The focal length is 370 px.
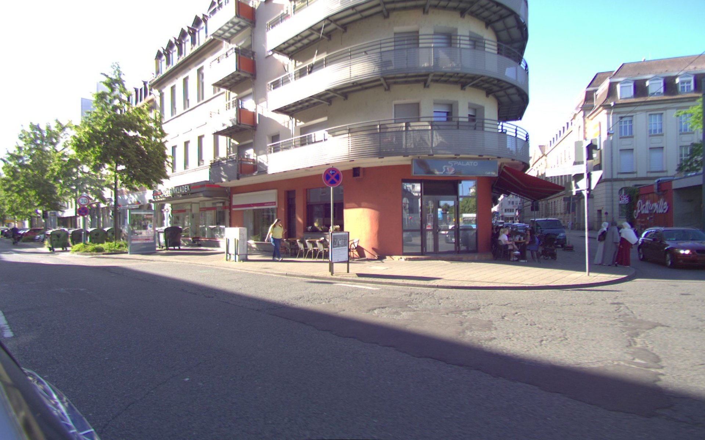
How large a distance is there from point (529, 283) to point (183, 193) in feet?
70.3

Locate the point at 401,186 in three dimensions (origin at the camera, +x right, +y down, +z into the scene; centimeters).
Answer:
(213, -126, 1442)

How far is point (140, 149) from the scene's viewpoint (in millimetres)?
23231

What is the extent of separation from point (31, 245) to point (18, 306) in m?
41.8

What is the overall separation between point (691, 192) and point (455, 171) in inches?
1231

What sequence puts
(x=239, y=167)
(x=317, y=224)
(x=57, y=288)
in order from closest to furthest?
(x=57, y=288)
(x=317, y=224)
(x=239, y=167)

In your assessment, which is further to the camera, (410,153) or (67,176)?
(67,176)

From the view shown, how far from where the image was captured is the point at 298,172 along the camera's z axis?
616 inches

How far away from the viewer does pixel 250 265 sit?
49.1 ft

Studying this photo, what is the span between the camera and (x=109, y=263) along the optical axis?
19.0 meters

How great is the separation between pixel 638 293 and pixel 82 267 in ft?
68.9

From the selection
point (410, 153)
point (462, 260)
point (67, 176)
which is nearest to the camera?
point (410, 153)

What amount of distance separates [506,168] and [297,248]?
30.6 ft

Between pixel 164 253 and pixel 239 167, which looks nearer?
pixel 239 167

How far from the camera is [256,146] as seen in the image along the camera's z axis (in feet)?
66.4

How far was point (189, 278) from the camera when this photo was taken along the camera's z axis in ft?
39.6

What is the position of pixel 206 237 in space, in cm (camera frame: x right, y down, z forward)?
(-960, 127, 2509)

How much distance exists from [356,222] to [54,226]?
68.5 meters

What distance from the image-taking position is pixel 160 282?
36.4 feet

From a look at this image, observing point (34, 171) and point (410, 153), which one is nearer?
point (410, 153)

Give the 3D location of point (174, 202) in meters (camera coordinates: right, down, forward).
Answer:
(-11.66, -1.07, 24.69)

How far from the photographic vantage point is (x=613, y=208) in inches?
1992

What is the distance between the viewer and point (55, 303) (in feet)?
25.6
